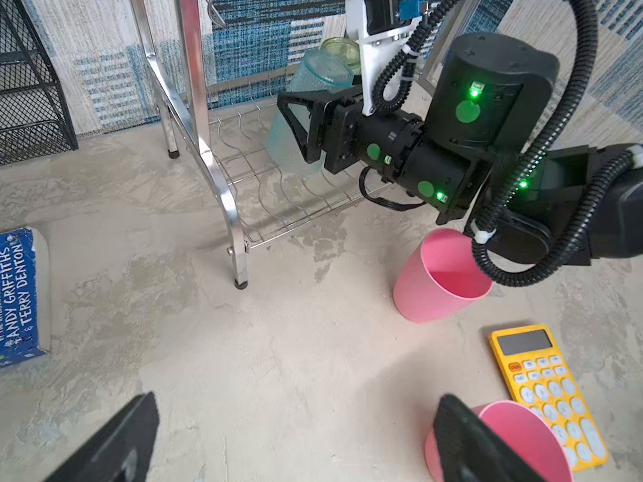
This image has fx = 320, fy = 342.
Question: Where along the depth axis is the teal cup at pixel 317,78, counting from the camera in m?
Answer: 0.335 metres

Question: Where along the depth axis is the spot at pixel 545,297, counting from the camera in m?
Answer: 0.485 metres

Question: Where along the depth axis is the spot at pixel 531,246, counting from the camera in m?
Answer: 0.244 metres

